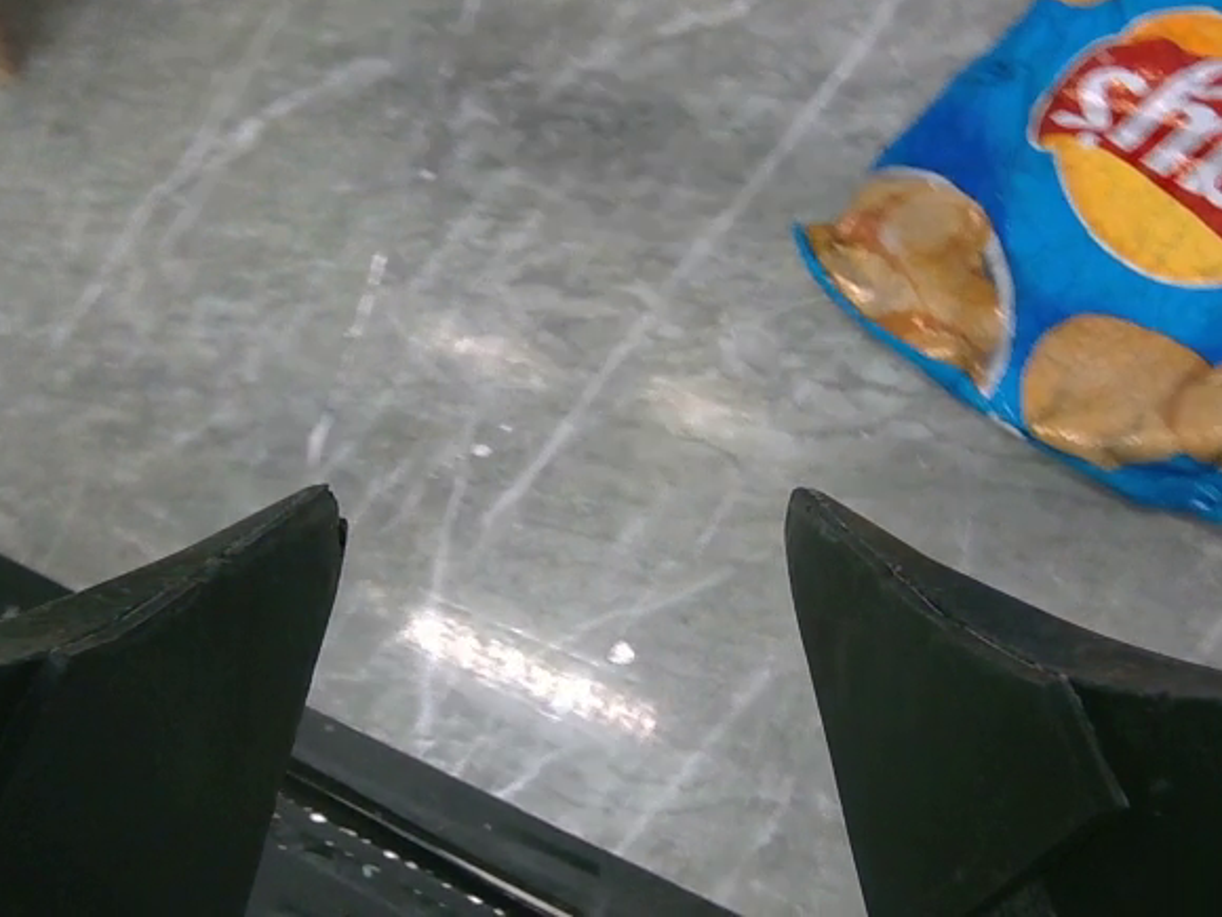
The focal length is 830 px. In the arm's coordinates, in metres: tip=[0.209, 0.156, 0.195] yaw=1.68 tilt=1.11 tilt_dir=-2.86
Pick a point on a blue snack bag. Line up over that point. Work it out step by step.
Blue snack bag: at (1043, 243)
Spot straight below the gripper: (743, 549)
Error right in the image: about 0.112 m
Error up in the image: about 0.101 m
Image right, in the arm's axes = (cos(yaw), sin(yaw)) = (cos(1.68), sin(1.68)) = (-0.109, 0.994)
Image up, in the arm's axes = (-sin(yaw), cos(yaw)) = (-0.994, -0.109)
Move = error right * image right + error up * image up = 0.112 * (-0.109, 0.994) + 0.101 * (-0.994, -0.109) = (-0.113, 0.100) m
Goal = tip + move = (0.209, 0.156) + (-0.113, 0.100) = (0.096, 0.256) m
Length of the move = sqrt((-0.113)^2 + 0.100^2) = 0.151 m
Lined up before moving (within 0.02 m)? 0.151 >= 0.02, so no
